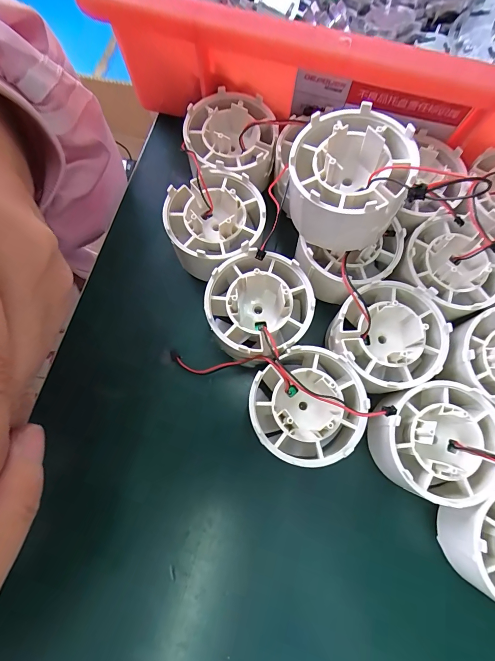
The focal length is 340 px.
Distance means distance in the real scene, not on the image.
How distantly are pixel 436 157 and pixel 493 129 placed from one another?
0.088 feet

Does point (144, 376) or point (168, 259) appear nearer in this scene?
point (144, 376)

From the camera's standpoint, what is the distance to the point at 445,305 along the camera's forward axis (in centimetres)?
16.4

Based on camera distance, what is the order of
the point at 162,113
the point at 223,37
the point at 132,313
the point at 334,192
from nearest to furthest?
the point at 334,192 < the point at 223,37 < the point at 132,313 < the point at 162,113

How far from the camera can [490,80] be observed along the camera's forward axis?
151mm

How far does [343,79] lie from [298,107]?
0.117 feet

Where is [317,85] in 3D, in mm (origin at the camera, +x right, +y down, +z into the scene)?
(37, -129, 181)

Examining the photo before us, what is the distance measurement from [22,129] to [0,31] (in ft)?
0.182

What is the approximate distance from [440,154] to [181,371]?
183 mm

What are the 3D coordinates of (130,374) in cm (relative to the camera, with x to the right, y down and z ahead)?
(-6.5, 2.4, 18.9)

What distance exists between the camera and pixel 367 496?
0.609ft

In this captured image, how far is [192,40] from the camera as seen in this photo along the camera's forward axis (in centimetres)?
16.8

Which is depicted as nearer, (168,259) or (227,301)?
(227,301)

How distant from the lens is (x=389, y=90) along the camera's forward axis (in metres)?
0.166

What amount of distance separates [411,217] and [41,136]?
0.175 meters

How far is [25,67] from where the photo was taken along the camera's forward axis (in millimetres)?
158

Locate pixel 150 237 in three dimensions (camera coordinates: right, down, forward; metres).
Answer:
(-0.061, -0.059, 0.217)

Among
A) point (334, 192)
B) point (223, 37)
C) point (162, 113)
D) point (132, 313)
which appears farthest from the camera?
point (162, 113)

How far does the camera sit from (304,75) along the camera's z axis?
174mm

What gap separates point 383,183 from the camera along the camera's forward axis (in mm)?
136

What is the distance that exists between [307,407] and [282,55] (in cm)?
16.4

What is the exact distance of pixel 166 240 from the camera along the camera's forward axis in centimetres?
21.3

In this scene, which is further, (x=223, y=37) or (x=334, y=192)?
(x=223, y=37)
